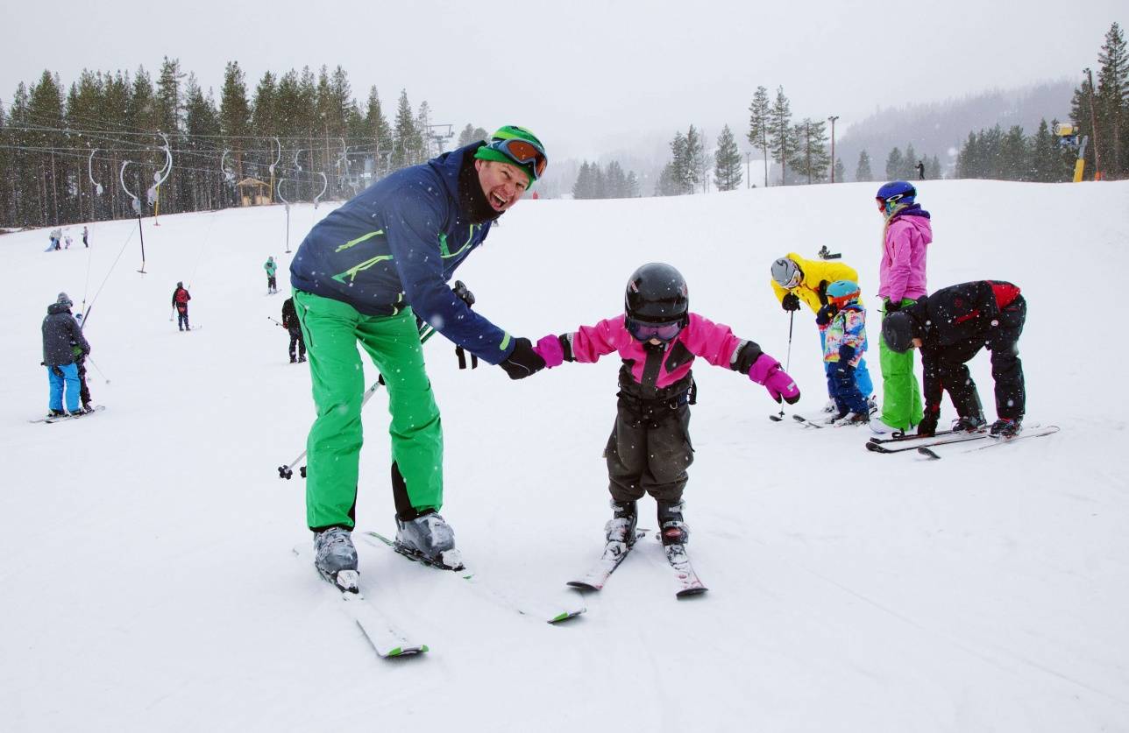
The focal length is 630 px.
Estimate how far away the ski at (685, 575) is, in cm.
293.0
